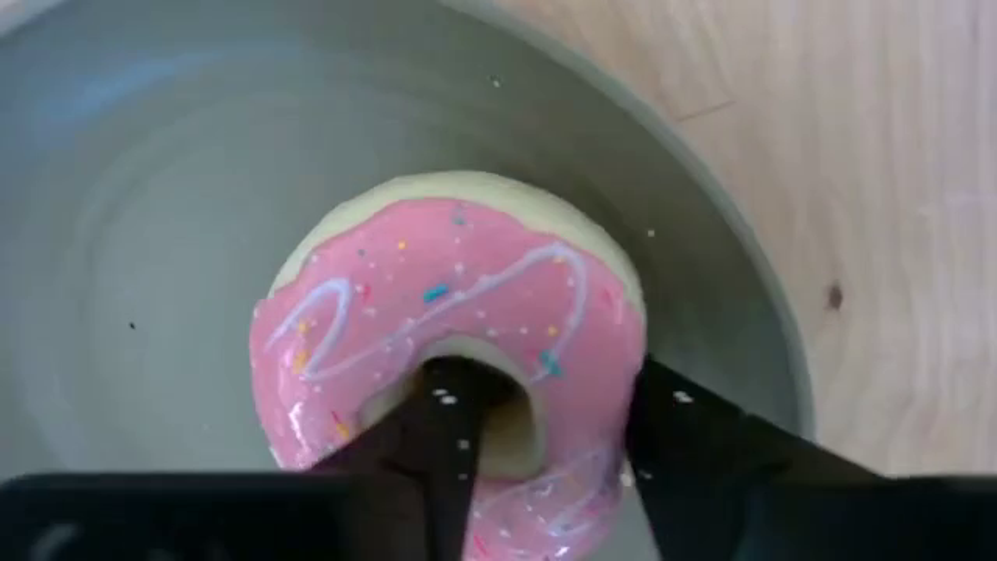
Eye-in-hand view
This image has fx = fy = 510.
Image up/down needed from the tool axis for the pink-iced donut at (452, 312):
Up
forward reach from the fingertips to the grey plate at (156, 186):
0.7 inches
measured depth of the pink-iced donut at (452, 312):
3.3 inches
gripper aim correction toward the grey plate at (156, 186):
Left 3.5 inches, up 1.4 inches
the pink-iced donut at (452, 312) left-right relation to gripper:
Left
